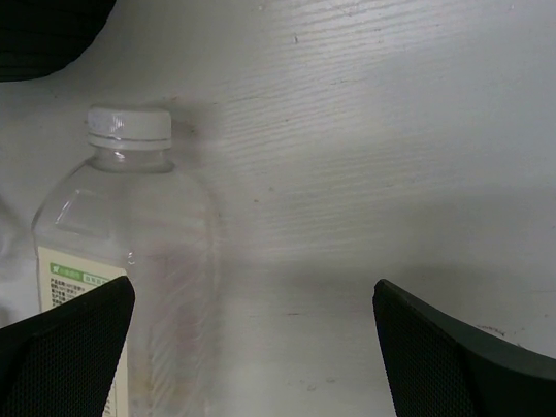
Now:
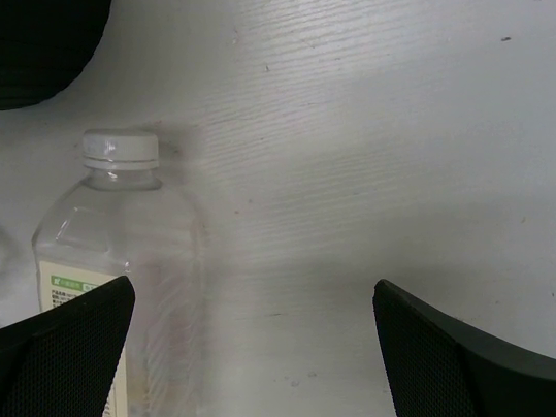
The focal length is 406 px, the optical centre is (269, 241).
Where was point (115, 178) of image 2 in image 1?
[122, 158]
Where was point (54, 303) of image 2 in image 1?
[53, 293]
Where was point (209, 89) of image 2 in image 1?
[231, 62]
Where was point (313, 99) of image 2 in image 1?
[346, 76]
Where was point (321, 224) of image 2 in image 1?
[348, 218]
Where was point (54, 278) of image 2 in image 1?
[53, 265]
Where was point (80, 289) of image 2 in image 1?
[81, 280]
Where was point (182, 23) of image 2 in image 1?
out of view
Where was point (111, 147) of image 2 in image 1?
[119, 123]
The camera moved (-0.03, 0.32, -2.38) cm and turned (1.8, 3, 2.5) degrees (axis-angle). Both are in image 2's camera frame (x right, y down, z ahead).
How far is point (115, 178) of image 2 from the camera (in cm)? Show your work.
Match in image 1: (122, 158)
Lens distortion: small
Corrected for the turn = (122, 158) rotated by (-1.8, -3, -2.5) degrees = (95, 177)
Parallax in x = 95 − 115 = -20 px
Pixels from centre = 95 − 269 = -174 px
Depth = (focal length × move right − pixels from centre × move ahead) / parallax = (406 × (-0.03) − (-174) × (-2.38)) / (-20) = (-12.18 − 414.12) / (-20) = -426.3 / (-20) = 21.3 cm
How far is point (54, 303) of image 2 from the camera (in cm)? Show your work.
Match in image 1: (53, 293)
Lens distortion: small
Corrected for the turn = (53, 293) rotated by (-1.8, -3, -2.5) degrees = (27, 318)
Parallax in x = 27 − 54 = -27 px
Pixels from centre = 27 − 269 = -242 px
Depth = (focal length × move right − pixels from centre × move ahead) / parallax = (406 × (-0.03) − (-242) × (-2.38)) / (-27) = (-12.18 − 575.96) / (-27) = -588.14 / (-27) = 21.8 cm
